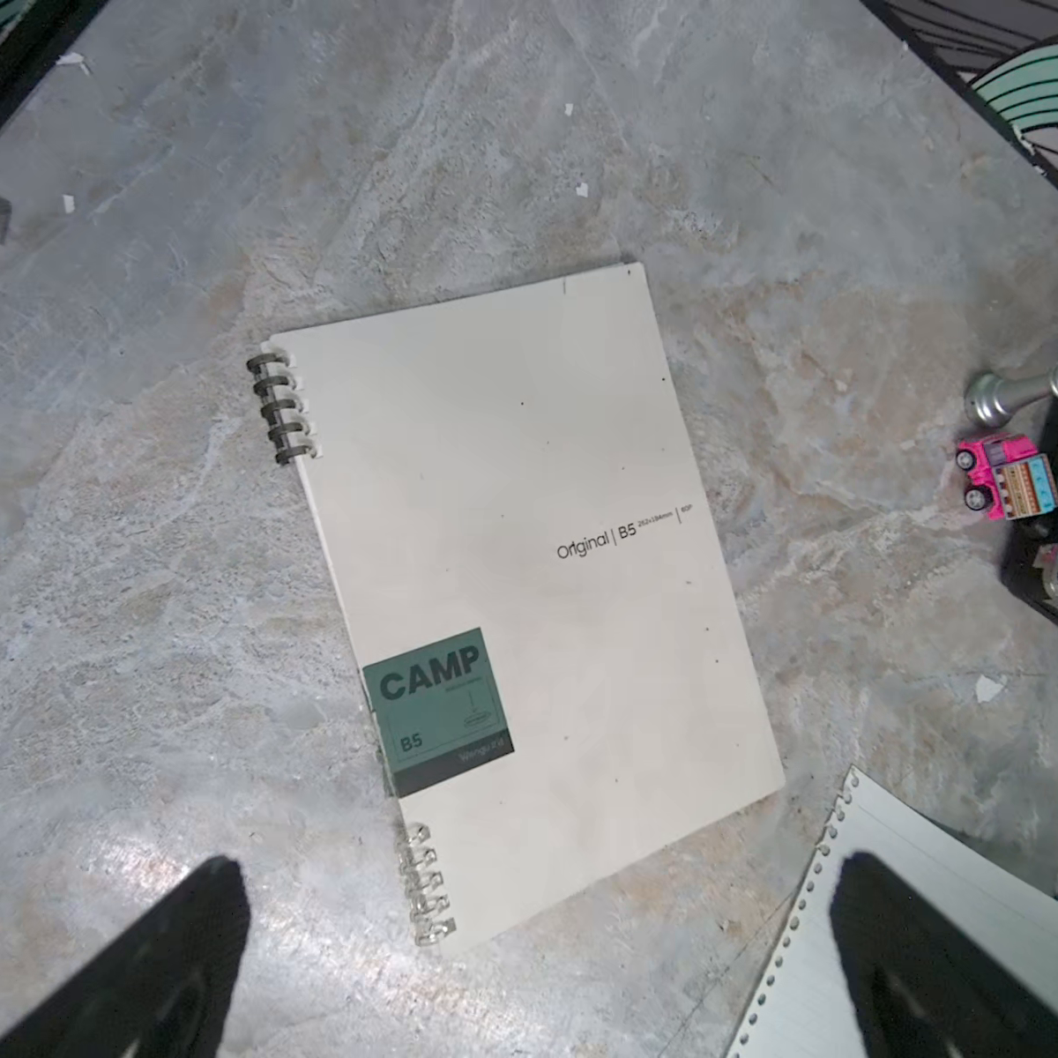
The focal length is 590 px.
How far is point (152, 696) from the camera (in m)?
0.245
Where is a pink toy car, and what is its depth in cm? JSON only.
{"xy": [1003, 465], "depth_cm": 33.4}
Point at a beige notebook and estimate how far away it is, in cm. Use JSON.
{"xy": [480, 431], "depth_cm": 28.7}
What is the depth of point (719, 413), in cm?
32.0
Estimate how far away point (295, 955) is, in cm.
25.0
